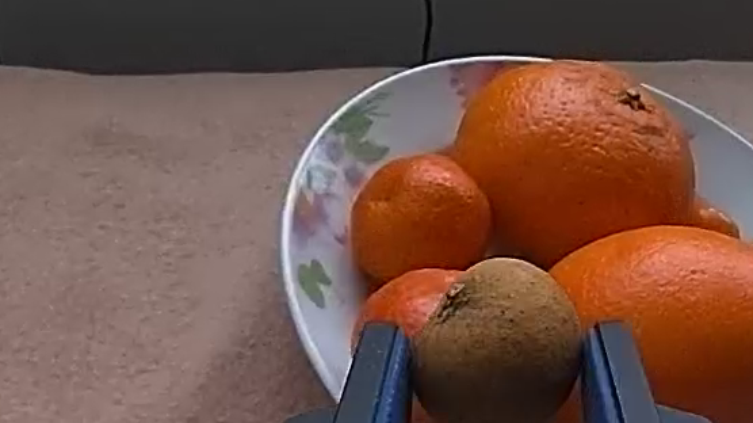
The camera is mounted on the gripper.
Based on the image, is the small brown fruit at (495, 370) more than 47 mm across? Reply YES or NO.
NO.
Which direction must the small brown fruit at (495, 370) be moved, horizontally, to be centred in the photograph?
Left.
